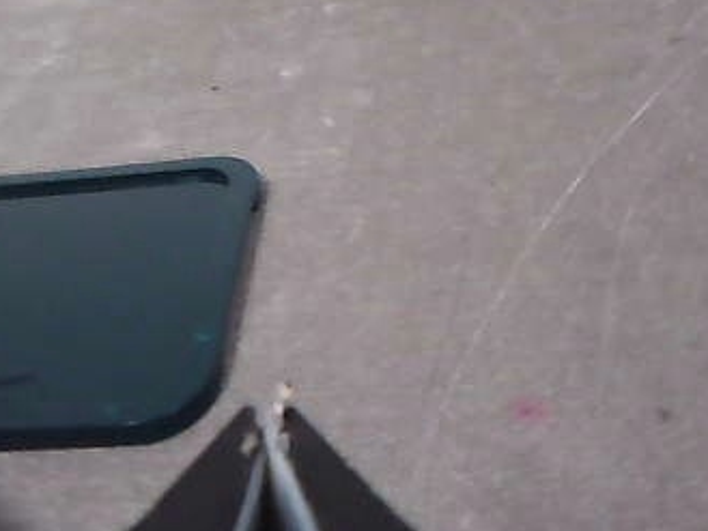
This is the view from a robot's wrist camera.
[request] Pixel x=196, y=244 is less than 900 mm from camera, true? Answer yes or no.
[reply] Yes
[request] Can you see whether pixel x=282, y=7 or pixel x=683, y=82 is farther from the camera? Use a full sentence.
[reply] Of pixel x=282, y=7 and pixel x=683, y=82, the camera is farther from pixel x=282, y=7.
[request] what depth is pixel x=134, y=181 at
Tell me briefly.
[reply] The z-distance from the camera to pixel x=134, y=181 is 419 mm.
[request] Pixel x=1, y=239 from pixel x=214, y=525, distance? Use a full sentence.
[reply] The direct distance between pixel x=1, y=239 and pixel x=214, y=525 works out to 325 mm.
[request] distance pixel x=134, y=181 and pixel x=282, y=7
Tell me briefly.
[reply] From pixel x=134, y=181 to pixel x=282, y=7 it is 207 mm.
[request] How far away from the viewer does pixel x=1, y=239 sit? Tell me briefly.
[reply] The camera depth at pixel x=1, y=239 is 389 mm.
